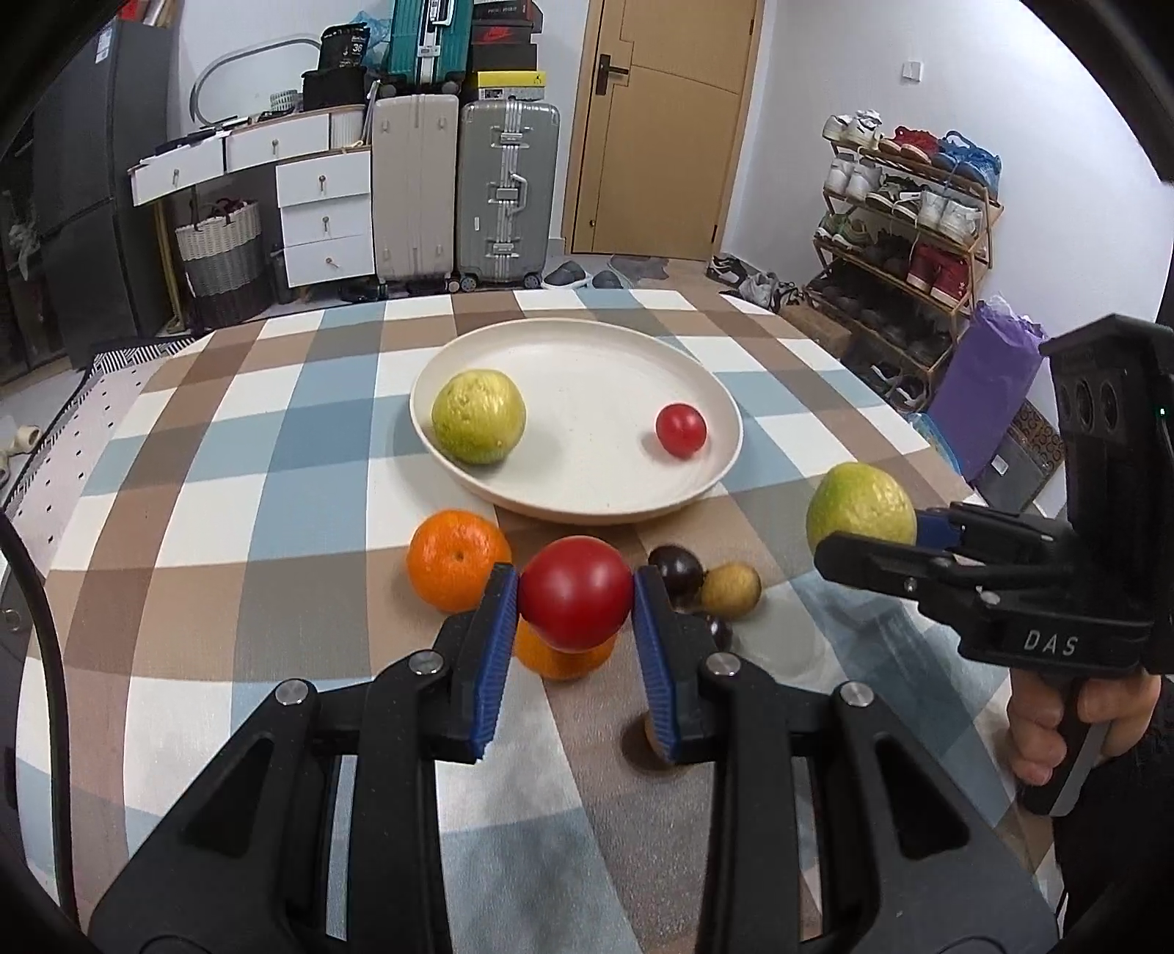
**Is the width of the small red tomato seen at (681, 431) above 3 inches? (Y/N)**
N

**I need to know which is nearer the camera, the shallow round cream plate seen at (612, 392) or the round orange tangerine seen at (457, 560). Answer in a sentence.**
The round orange tangerine is nearer.

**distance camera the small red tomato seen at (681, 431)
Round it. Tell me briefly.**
Approximately 11 inches.

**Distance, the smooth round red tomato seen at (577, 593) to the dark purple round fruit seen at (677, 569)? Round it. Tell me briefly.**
About 4 inches.

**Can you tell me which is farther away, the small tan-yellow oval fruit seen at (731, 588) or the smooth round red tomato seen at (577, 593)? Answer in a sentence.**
The more distant is the small tan-yellow oval fruit.

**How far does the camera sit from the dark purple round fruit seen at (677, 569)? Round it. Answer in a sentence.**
That's 8 inches.

